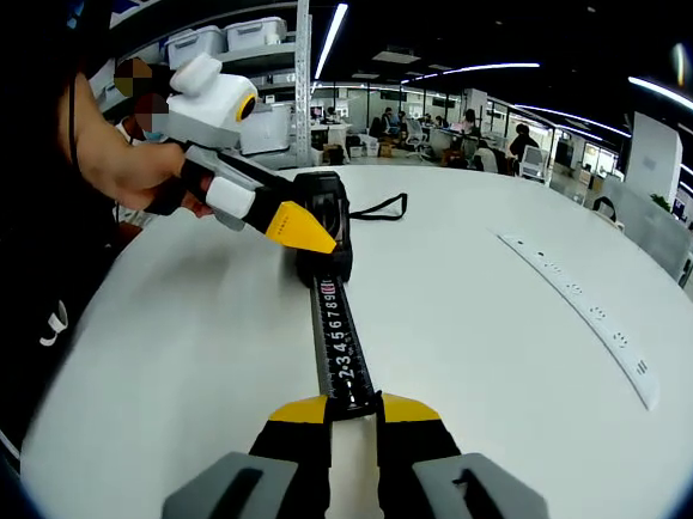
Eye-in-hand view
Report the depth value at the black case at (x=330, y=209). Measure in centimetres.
~19.0 centimetres

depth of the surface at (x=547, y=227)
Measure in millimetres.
~344 millimetres

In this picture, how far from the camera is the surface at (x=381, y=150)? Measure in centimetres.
~466.3 centimetres

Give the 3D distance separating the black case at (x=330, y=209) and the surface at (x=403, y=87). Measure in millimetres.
~6484 millimetres

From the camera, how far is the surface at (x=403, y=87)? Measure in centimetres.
~498.5 centimetres

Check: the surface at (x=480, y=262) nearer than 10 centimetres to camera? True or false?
false

